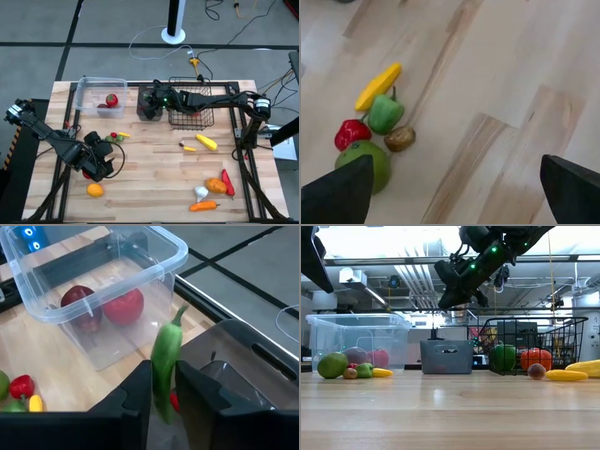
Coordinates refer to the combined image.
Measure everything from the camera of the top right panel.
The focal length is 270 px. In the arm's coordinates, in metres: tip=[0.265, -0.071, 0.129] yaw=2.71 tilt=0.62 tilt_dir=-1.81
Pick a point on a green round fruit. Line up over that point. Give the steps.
Green round fruit: pixel (380, 166)
Spot straight below the gripper: (467, 178)
Gap right in the image ≈ -0.071 m
Gap up in the image ≈ 0.009 m
Image right, in the arm's axes = (cos(yaw), sin(yaw)) = (cos(2.71), sin(2.71)) = (-0.908, 0.418)
Image up, in the arm's axes = (-sin(yaw), cos(yaw)) = (-0.418, -0.908)
Move = gap right · image right + gap up · image up = -0.071 · (-0.908, 0.418) + 0.009 · (-0.418, -0.908) = (0.061, -0.038) m
Target = tip + move = (0.265, -0.071) + (0.061, -0.038) = (0.326, -0.109) m
Distance to move = √(0.061² + (-0.038)²) = 0.072 m
Lined up before moving (within 0.02 m)? 0.072 ≥ 0.02, so no
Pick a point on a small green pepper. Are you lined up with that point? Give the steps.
Small green pepper: pixel (384, 112)
Spot straight below the gripper: (467, 178)
Gap right in the image ≈ -0.073 m
Gap up in the image ≈ 0.059 m
Image right, in the arm's axes = (cos(yaw), sin(yaw)) = (cos(2.71), sin(2.71)) = (-0.908, 0.418)
Image up, in the arm's axes = (-sin(yaw), cos(yaw)) = (-0.418, -0.908)
Move = gap right · image right + gap up · image up = -0.073 · (-0.908, 0.418) + 0.059 · (-0.418, -0.908) = (0.042, -0.084) m
Target = tip + move = (0.265, -0.071) + (0.042, -0.084) = (0.307, -0.155) m
Distance to move = √(0.042² + (-0.084)²) = 0.094 m
Lined up (within 0.02 m)? 0.094 ≥ 0.02, so no
